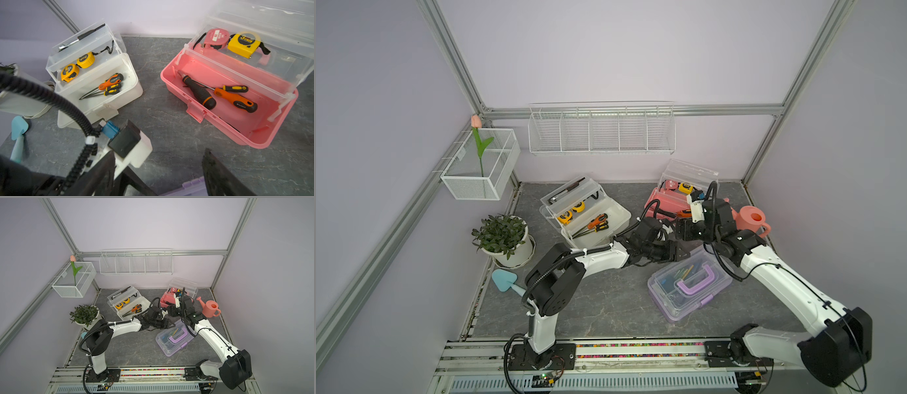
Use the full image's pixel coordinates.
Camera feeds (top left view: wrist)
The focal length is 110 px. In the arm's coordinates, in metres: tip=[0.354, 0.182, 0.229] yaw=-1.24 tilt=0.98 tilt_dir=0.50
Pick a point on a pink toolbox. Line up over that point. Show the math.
Pink toolbox: pixel (226, 127)
Where the gripper would land: (177, 159)
Offset right in the image ≈ 0.108 m
Offset up in the image ≈ 0.054 m
Image right, in the arm's axes = (cos(yaw), sin(yaw)) = (cos(-1.24), sin(-1.24)) = (0.325, -0.946)
Image up, in the arm's axes = (-sin(yaw), cos(yaw)) = (0.946, 0.325)
Move = offset right × image right + offset up × image up = 0.108 × (0.325, -0.946) + 0.054 × (0.946, 0.325) = (0.086, -0.085) m
Goal = tip + move = (0.354, 0.182) + (0.086, -0.085) = (0.440, 0.097) m
Length of the move = √(0.086² + (-0.085)²) = 0.121 m
Lined up to begin with (within 0.02 m)? 0.121 ≥ 0.02, so no
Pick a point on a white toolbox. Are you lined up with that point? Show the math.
White toolbox: pixel (129, 91)
Where the gripper would land: (177, 159)
Offset right in the image ≈ -0.127 m
Offset up in the image ≈ 0.166 m
Image right, in the arm's axes = (cos(yaw), sin(yaw)) = (cos(-1.24), sin(-1.24)) = (0.325, -0.946)
Image up, in the arm's axes = (-sin(yaw), cos(yaw)) = (0.946, 0.325)
Move = offset right × image right + offset up × image up = -0.127 × (0.325, -0.946) + 0.166 × (0.946, 0.325) = (0.116, 0.174) m
Goal = tip + move = (0.354, 0.182) + (0.116, 0.174) = (0.470, 0.356) m
Length of the move = √(0.116² + 0.174²) = 0.209 m
Lined up (within 0.02 m)? 0.209 ≥ 0.02, so no
